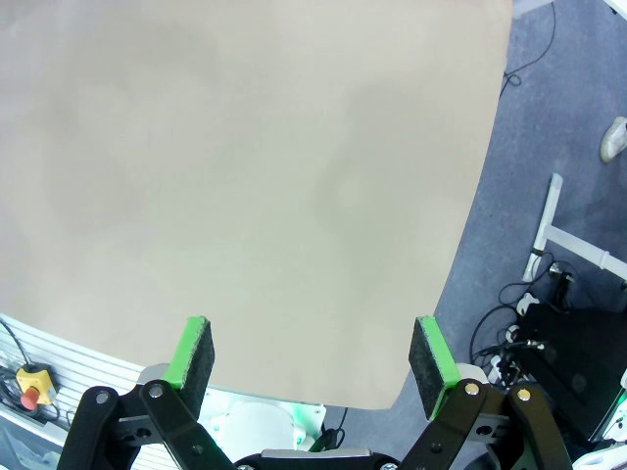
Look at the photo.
Estimate how far from the lens the spot at (471,341) is. Report lengths in meters. Answer in JSON.
Answer: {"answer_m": 1.547}
Not the pixel distance, the real one: how far is the spot at (409,439) from the spot at (268,388)? Report lengths in meters. Answer in JSON.
Answer: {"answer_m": 1.564}
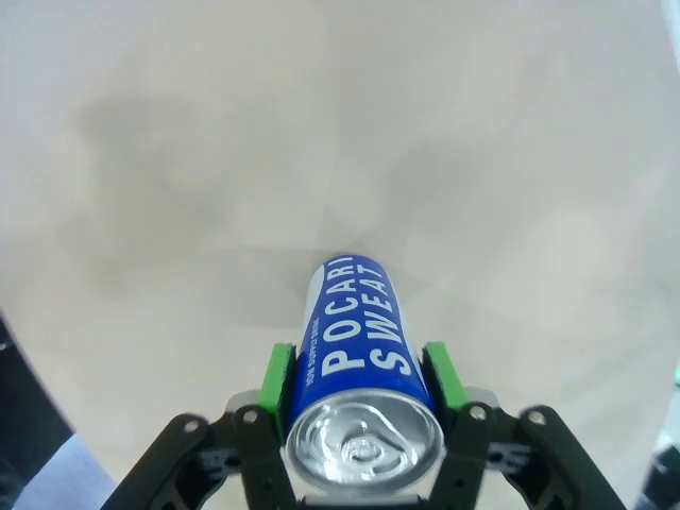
Estimate how far from the lens the spot at (74,296) is. Report lengths in meters. Answer in JSON.
Answer: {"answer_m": 0.231}
Not the pixel distance, the real one: how far is the spot at (74,296) from the spot at (213,32)? Report lengths in meters. Answer in JSON.
Answer: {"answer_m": 0.200}
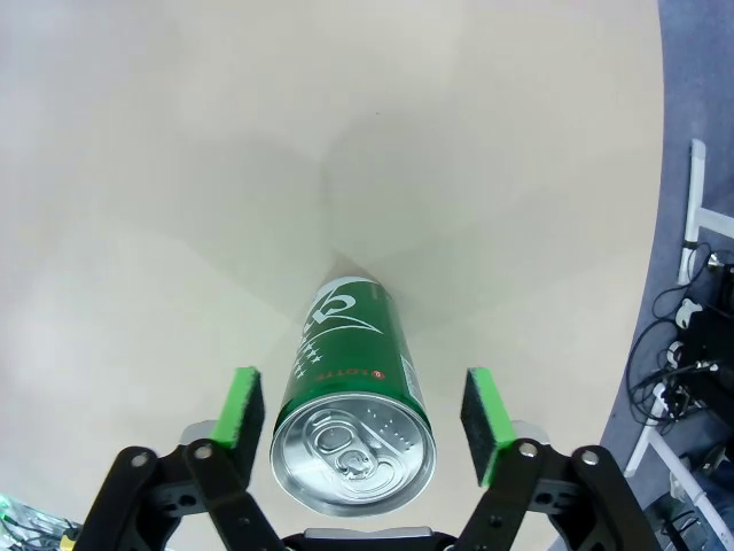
Estimate how far from the lens the spot at (686,305) is. Report lengths in meters. Answer in JSON.
Answer: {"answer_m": 1.196}
Not the pixel distance, the real one: how far is the spot at (484,191) from the spot at (482,186)? Report lengths in meters. Answer in JSON.
Answer: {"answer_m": 0.003}
